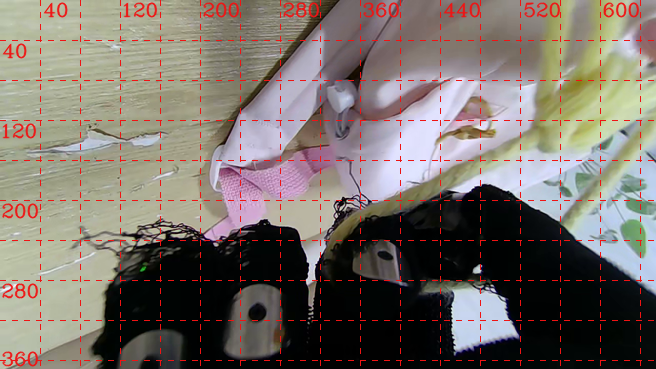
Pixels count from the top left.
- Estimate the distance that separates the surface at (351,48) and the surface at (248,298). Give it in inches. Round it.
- 5 inches
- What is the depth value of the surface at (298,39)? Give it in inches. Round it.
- 5 inches
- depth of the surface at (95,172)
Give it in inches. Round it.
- 6 inches
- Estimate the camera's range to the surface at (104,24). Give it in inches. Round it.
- 4 inches
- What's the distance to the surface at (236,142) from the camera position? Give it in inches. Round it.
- 7 inches
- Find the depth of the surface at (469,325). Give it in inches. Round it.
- 19 inches
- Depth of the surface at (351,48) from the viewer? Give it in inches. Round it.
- 6 inches
